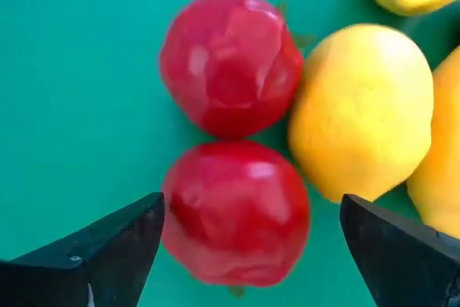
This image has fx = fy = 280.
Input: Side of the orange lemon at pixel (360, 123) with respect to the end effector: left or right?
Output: right
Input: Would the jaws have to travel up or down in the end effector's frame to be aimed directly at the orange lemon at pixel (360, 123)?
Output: up
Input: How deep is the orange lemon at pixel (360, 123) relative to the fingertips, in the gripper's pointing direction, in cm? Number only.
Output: 1.4
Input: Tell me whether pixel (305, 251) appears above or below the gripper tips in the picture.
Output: below
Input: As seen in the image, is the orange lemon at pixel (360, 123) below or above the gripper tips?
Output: above
